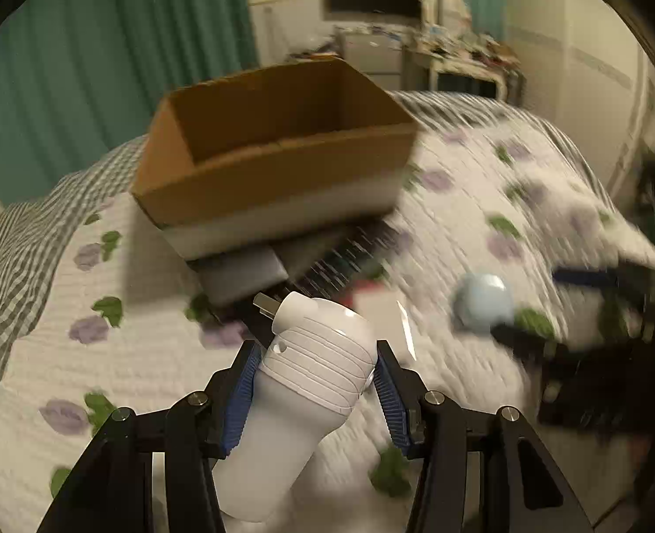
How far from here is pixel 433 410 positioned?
0.067 metres

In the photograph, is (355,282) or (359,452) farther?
(355,282)

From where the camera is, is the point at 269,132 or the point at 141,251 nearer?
the point at 141,251

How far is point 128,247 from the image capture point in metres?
0.233

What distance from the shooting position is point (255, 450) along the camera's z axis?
0.262 ft

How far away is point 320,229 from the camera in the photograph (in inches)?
9.52

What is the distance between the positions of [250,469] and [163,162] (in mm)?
245

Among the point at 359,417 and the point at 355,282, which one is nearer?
the point at 359,417

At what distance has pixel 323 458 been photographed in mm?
140

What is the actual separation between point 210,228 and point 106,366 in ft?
0.473

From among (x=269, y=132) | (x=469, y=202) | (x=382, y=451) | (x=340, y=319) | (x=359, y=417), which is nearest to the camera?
(x=340, y=319)

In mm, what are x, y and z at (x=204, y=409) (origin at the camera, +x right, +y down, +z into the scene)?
(-36, 42, 65)

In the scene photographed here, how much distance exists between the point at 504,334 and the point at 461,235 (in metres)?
0.135

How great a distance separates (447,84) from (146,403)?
2.523 meters

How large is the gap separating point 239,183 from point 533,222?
0.997 feet

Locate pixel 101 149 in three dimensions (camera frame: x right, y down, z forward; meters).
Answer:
(-1.183, -0.647, 0.950)

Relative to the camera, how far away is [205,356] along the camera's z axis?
0.182 meters

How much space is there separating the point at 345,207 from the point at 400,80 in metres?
1.877

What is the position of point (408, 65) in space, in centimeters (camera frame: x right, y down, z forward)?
(65.2, -157.1, 159.8)

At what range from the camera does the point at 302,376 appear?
0.087m

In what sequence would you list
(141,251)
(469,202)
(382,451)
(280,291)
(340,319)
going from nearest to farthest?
(340,319), (382,451), (280,291), (141,251), (469,202)

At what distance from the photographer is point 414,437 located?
60mm

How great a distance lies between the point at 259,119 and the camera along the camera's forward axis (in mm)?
303
